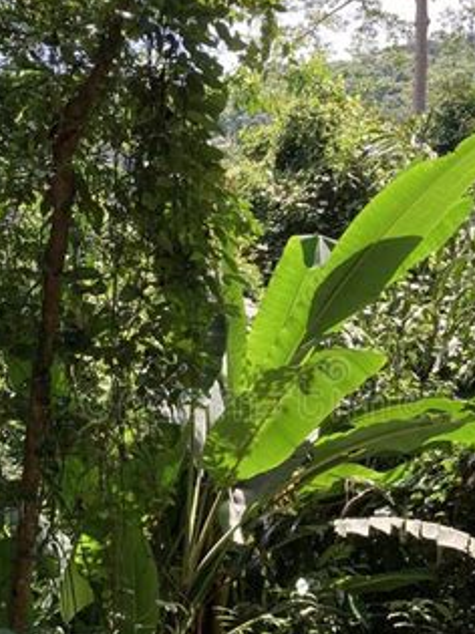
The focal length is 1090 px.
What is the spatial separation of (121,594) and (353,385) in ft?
3.66

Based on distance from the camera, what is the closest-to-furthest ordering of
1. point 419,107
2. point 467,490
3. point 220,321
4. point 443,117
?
point 220,321 → point 467,490 → point 443,117 → point 419,107

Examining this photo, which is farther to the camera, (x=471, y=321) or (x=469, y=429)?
(x=471, y=321)

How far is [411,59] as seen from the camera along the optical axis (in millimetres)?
24551

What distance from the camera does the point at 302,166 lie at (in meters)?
8.93

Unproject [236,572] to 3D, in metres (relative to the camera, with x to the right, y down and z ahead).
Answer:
(0.00, 1.02, 4.30)

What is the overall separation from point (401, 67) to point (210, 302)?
74.3ft

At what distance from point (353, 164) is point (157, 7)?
211 inches

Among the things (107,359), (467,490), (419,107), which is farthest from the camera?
(419,107)

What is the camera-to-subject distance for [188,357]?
3.28m

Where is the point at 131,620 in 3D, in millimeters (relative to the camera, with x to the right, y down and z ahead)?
(-342, 981, 3473)

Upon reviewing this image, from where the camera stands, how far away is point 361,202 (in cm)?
831

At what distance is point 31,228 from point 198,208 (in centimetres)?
56

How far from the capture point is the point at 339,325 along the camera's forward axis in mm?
4109

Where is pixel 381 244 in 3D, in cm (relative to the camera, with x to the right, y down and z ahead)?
(52, -26, 394)

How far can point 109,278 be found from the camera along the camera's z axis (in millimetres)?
3362

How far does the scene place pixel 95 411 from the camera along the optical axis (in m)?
3.28

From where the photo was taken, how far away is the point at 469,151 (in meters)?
4.09

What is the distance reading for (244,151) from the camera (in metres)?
9.66

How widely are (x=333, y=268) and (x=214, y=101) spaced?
40.3 inches

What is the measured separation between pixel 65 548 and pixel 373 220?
5.48 feet

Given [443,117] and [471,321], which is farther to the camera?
[443,117]

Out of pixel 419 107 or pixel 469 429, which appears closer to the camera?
pixel 469 429
